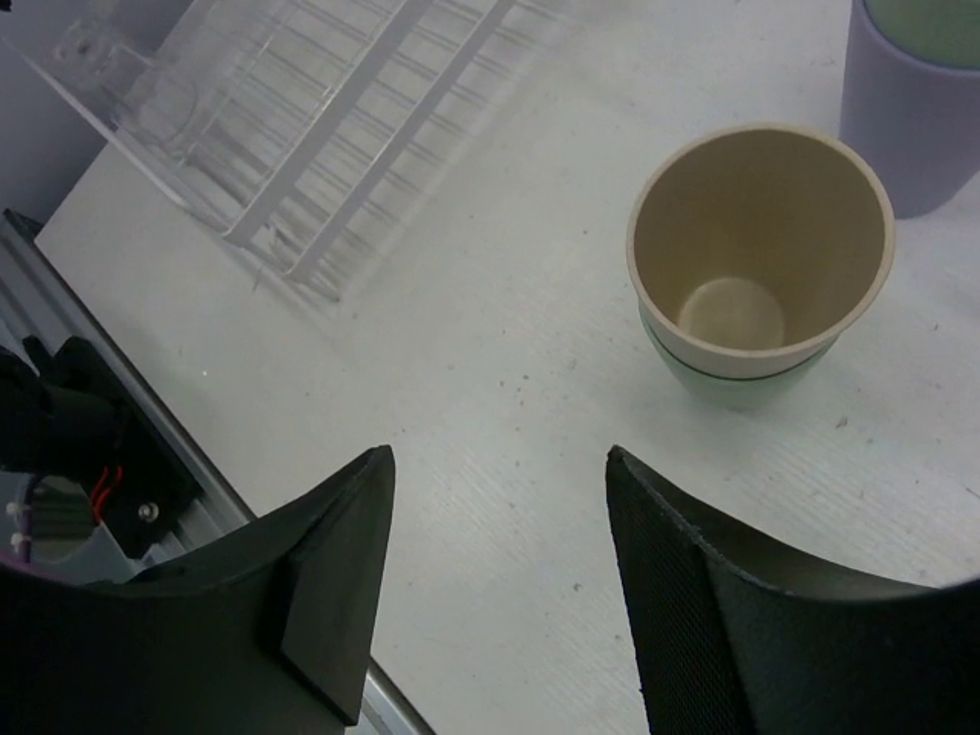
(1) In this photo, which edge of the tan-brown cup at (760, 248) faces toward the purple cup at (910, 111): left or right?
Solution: Right
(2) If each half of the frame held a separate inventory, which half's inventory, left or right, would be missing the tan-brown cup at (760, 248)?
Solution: Left
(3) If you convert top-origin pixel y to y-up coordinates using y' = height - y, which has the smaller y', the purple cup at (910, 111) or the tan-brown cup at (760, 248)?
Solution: The tan-brown cup
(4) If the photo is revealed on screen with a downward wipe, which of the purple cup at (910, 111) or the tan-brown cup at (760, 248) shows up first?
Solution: The purple cup
